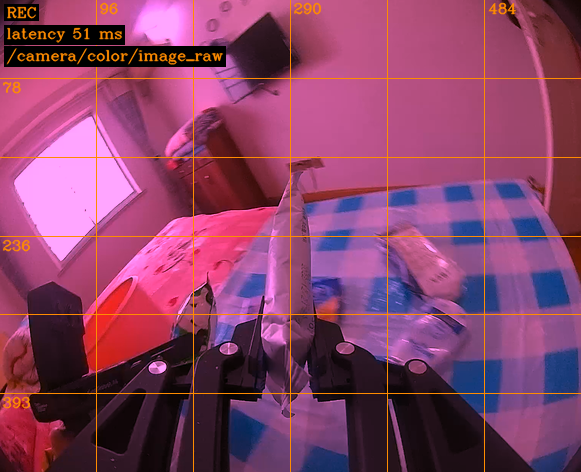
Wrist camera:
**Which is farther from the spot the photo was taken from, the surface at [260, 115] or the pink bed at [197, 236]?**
The surface at [260, 115]

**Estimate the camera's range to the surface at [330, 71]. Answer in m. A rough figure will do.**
Approx. 1.2 metres

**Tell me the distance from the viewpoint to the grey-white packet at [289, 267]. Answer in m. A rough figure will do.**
Approx. 0.1 metres

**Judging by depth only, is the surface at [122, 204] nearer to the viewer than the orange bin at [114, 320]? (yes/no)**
No

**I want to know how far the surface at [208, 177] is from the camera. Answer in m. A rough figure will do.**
Approx. 2.2 metres

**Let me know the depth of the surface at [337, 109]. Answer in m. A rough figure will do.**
Approx. 1.3 metres

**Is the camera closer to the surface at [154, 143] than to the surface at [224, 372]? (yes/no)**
No

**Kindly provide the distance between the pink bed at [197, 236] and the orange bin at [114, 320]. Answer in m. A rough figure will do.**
Approx. 0.9 metres

